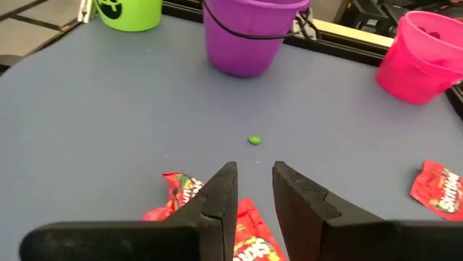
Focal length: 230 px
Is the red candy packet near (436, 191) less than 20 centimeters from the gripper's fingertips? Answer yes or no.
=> No
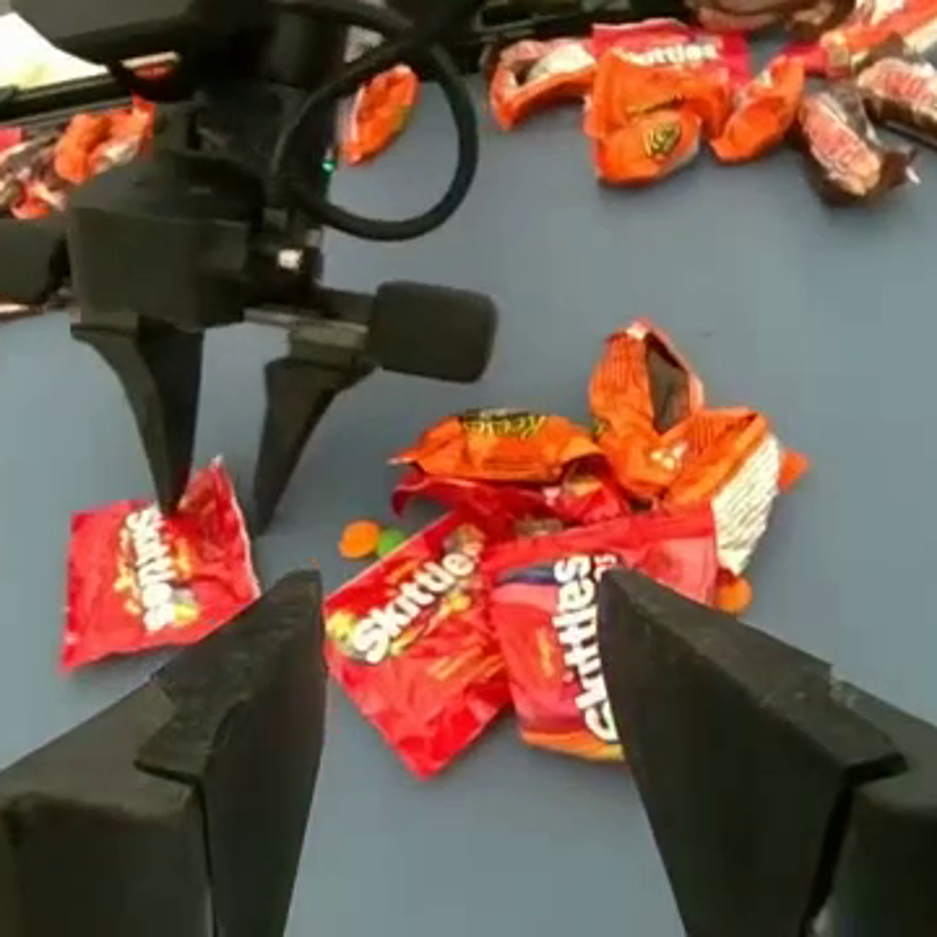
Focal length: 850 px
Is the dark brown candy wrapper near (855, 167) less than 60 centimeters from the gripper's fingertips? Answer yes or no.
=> Yes
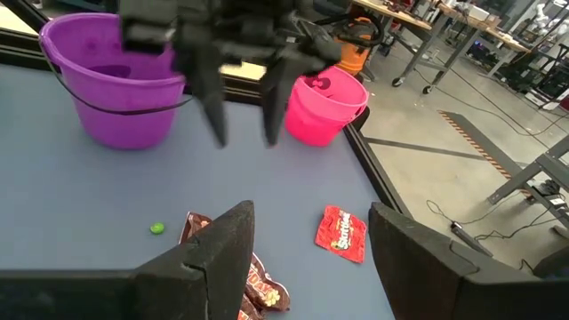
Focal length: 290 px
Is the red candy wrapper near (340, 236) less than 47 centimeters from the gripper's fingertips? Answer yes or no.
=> Yes
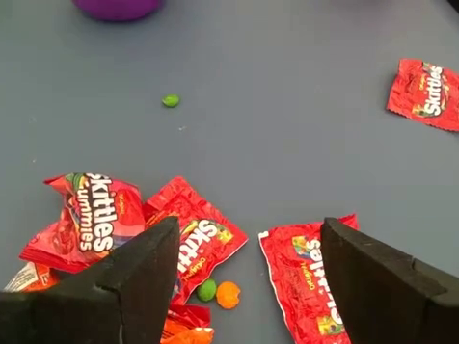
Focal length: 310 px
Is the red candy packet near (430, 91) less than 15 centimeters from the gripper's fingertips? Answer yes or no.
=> No
